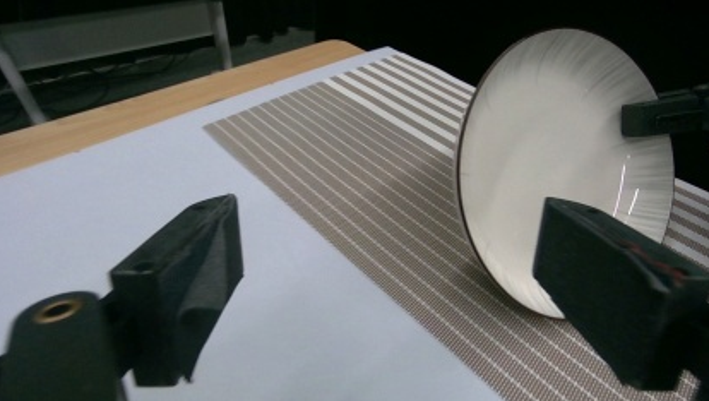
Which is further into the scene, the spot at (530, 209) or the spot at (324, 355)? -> the spot at (530, 209)
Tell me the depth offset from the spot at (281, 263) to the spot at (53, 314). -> -192 mm
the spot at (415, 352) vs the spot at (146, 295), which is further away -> the spot at (415, 352)
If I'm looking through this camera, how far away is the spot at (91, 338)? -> 55 mm
